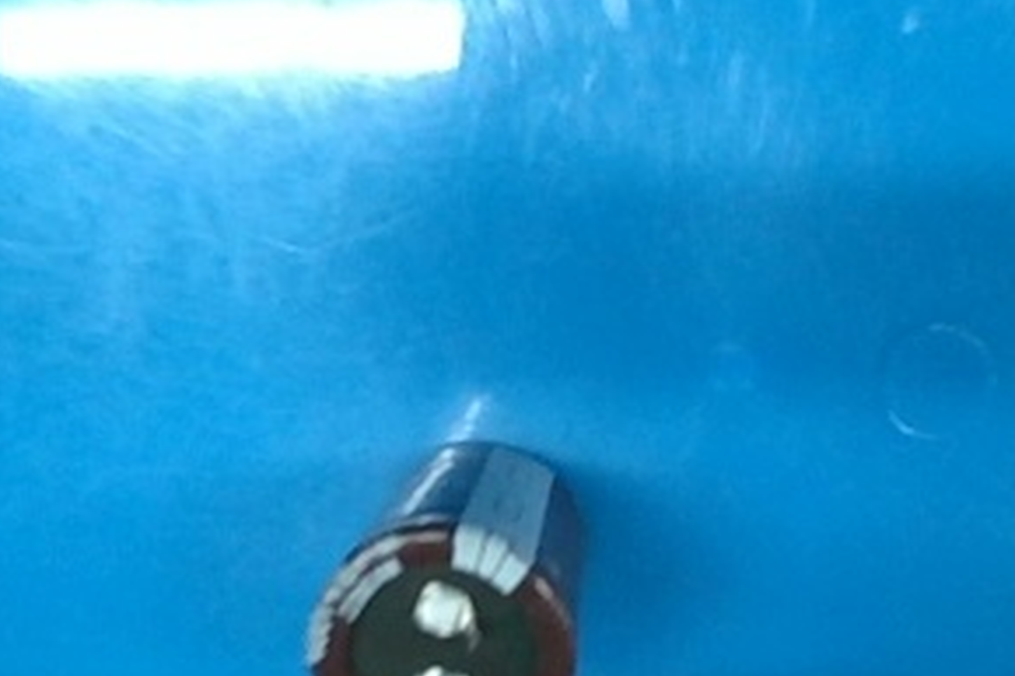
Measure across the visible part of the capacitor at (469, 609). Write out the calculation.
True span ≈ 2.9 cm
Edge pixels: (322, 600), (573, 617)
Apparent span = √((573 − 322)² + (617 − 600)²) = 252 px
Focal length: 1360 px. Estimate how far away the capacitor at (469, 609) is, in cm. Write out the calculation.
Distance from the camera = focal length × true span / apparent span = 1360 × 2.9 / 252 = 15.7 cm
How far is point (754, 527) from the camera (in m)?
0.20
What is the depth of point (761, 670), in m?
0.20
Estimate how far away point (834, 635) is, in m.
0.20
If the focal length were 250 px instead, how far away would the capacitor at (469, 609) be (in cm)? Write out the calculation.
Distance from the camera = focal length × true span / apparent span = 250 × 2.9 / 252 = 2.9 cm
